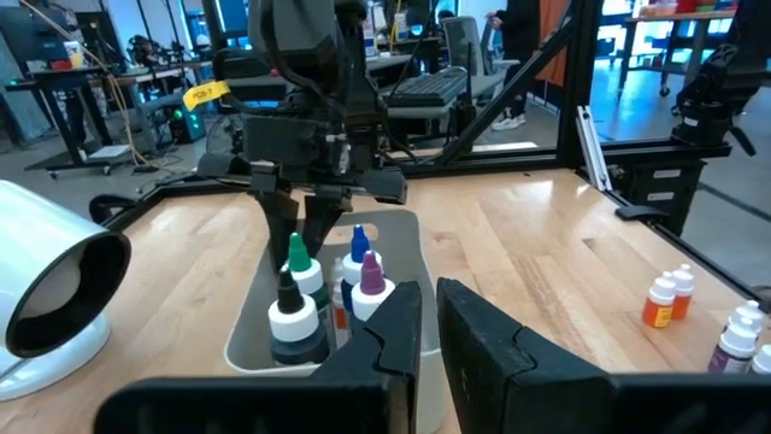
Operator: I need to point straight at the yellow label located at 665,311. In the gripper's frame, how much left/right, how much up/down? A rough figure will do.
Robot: Move the gripper 0.22 m to the right and 0.12 m down.
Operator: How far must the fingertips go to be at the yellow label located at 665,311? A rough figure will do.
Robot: 0.31 m in a straight line.
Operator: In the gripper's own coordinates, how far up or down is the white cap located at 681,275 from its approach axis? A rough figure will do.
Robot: The TCP, moving up or down in the gripper frame to center on the white cap located at 681,275, needs to go 0.10 m down.
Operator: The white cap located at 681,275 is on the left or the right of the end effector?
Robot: My answer: right.
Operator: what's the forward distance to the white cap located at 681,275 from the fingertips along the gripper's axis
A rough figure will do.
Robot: Approximately 0.19 m.
